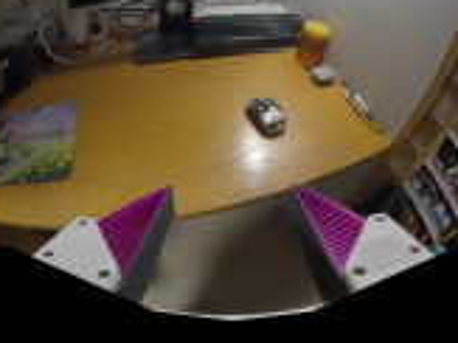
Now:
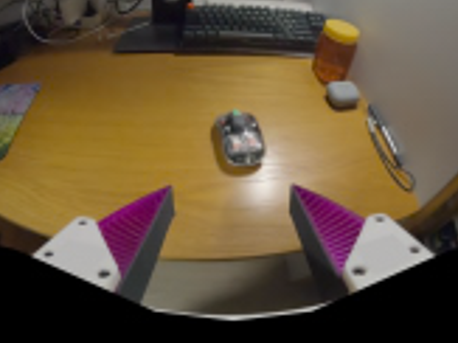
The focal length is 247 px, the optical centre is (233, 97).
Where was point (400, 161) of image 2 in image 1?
[371, 115]
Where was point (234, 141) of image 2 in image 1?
[266, 116]
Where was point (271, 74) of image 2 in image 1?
[268, 66]
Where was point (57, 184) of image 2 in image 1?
[142, 177]
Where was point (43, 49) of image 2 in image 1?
[59, 69]
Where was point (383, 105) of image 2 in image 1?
[353, 78]
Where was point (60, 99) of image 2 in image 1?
[106, 111]
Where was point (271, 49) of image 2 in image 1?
[263, 47]
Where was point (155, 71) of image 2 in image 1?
[182, 75]
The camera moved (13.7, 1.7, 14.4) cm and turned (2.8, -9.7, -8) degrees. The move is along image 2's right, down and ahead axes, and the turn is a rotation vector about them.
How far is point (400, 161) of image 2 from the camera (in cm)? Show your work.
Match in image 1: (371, 115)
Lens distortion: too large to triangulate
Depth ≈ 33.0 cm
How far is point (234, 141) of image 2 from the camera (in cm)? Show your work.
Match in image 1: (266, 116)
Lens distortion: small
Without the rotation = (266, 116) rotated by (-2.8, 9.7, 8) degrees = (306, 137)
Disparity in x = 306 - 234 = 72 px
Pixels from centre = 306 - 233 = 73 px
Depth = (focal length × move right - pixels from centre × move ahead) / disparity = (247 × 13.7 - 73 × 14.4) / 72 = (3383.9 - 1051.2) / 72 = 2332.7 / 72 = 32.4 cm
